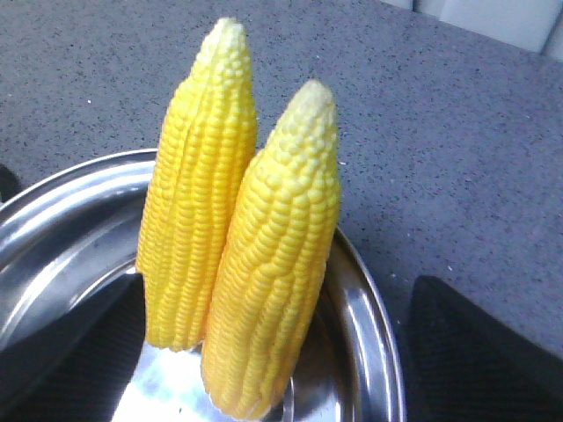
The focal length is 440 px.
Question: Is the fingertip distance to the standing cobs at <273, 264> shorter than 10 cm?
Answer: Yes.

